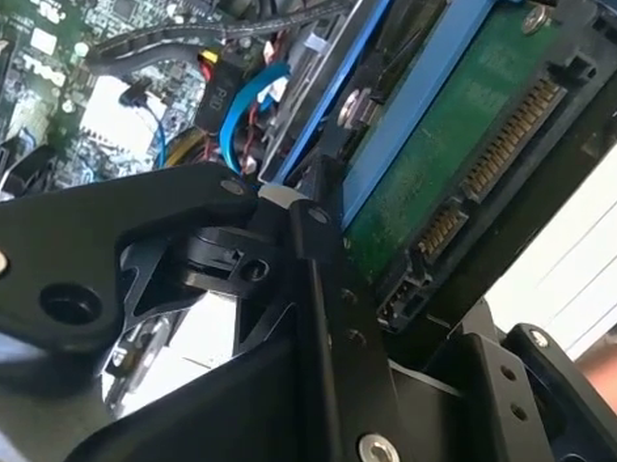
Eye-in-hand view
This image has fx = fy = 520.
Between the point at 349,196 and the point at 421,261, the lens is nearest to the point at 421,261.
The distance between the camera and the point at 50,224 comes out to 80 millimeters.
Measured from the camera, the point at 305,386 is 77 millimeters away.
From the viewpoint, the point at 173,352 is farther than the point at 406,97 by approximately 137 millimeters.
